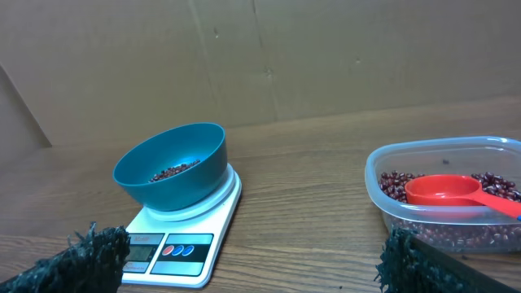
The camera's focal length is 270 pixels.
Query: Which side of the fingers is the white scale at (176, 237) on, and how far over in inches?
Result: 4.3 in to the left.
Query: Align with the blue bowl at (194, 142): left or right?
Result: Left.
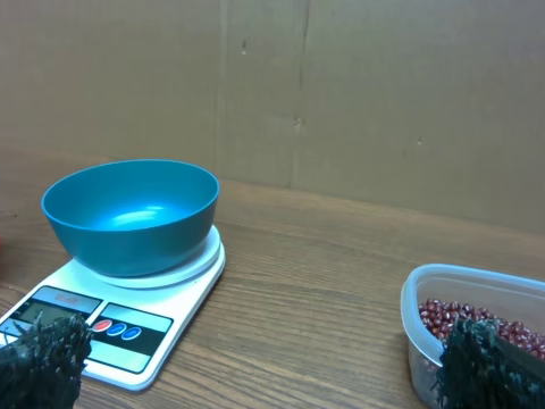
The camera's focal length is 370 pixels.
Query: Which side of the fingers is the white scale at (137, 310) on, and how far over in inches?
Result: 4.7 in to the left.
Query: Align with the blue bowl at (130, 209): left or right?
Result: Left.
